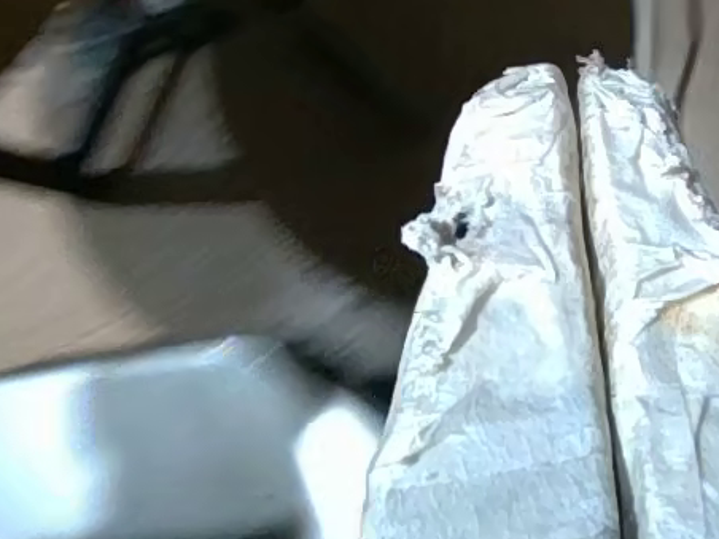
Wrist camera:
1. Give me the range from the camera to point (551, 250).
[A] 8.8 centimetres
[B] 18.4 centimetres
A
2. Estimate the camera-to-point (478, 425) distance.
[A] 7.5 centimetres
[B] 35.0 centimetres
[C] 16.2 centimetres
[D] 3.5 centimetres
A
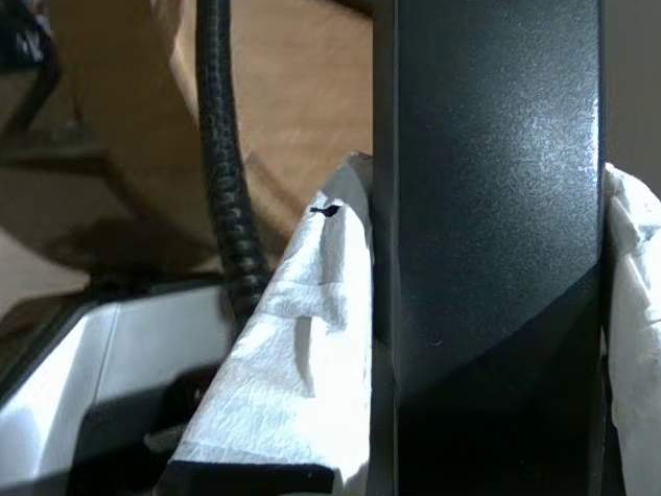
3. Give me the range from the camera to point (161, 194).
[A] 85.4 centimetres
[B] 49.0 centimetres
B
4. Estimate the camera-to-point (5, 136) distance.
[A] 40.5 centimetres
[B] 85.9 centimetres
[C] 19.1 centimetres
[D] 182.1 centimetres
B
